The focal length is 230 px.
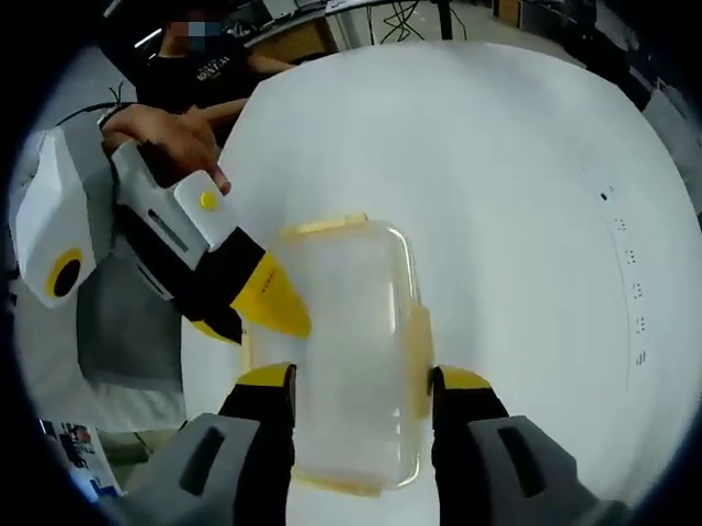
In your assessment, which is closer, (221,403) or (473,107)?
(221,403)

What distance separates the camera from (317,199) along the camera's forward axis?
24.5cm

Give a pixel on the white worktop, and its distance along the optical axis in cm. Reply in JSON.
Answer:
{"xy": [527, 219], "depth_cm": 18.2}

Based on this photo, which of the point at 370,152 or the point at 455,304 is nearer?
the point at 455,304

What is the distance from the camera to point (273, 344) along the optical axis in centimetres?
21.0

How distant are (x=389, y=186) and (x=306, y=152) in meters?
0.132

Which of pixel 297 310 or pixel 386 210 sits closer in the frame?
pixel 297 310

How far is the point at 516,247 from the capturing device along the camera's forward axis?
17.8 cm

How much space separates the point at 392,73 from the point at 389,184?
0.878 feet

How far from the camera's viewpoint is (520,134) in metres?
0.209

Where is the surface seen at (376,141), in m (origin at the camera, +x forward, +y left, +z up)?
(0.252, -0.021, 0.151)

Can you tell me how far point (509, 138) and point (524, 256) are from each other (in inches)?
6.28

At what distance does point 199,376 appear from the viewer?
0.723 ft

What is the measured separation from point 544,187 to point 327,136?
27.8 cm

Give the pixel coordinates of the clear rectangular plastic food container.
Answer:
(351, 351)

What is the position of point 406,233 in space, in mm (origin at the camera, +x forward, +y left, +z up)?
(208, -43, 30)

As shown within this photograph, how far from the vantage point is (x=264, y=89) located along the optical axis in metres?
0.406

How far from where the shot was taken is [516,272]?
0.173 m

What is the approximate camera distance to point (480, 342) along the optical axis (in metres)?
0.165
